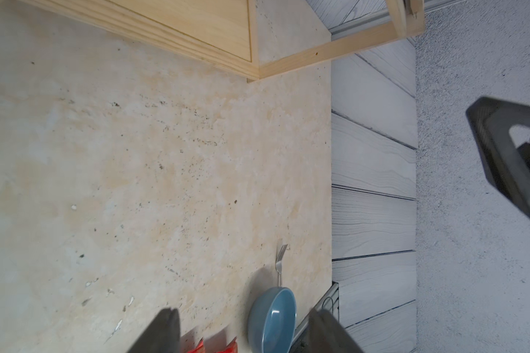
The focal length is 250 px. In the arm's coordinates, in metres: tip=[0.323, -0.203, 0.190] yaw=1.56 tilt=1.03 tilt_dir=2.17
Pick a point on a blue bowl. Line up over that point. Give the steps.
Blue bowl: pixel (274, 327)
Going straight down, the gripper lands at: (62, 249)
Gap right in the image ≈ 0.313 m
Gap up in the image ≈ -0.180 m
Image right, in the arm's axes = (cos(yaw), sin(yaw)) = (cos(1.56), sin(1.56)) = (0.011, 1.000)
Image up, in the arm's axes = (-sin(yaw), cos(yaw)) = (-1.000, 0.011)
Move = gap right × image right + gap up × image up = 0.313 × (0.011, 1.000) + (-0.180) × (-1.000, 0.011) = (0.183, 0.311) m
New position = tip + move = (0.323, -0.203) + (0.183, 0.311) = (0.506, 0.108) m
Length of the move = √(0.183² + 0.311²) = 0.361 m
Lined up already (within 0.02 m)? 0.361 ≥ 0.02, so no
